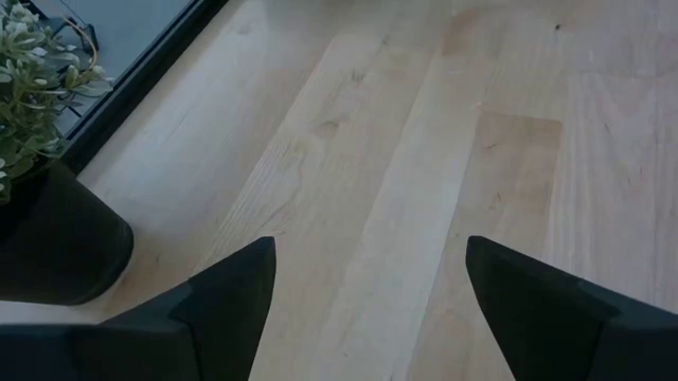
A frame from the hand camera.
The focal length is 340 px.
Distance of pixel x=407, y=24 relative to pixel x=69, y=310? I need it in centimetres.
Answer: ~33.0 centimetres.
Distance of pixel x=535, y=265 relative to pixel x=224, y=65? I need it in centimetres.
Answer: ~32.0 centimetres.
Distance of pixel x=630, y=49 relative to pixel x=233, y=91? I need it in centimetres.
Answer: ~29.8 centimetres.
